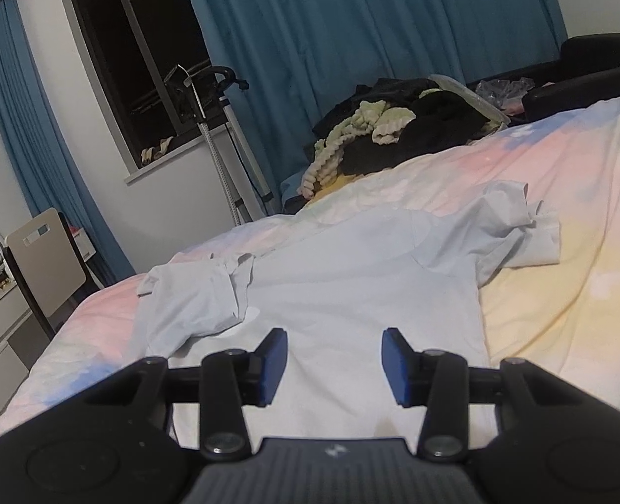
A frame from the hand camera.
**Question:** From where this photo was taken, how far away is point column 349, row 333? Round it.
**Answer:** 33 cm

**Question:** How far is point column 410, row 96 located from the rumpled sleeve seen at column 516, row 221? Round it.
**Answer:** 108 cm

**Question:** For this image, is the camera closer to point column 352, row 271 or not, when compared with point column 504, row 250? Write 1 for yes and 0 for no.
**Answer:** 0

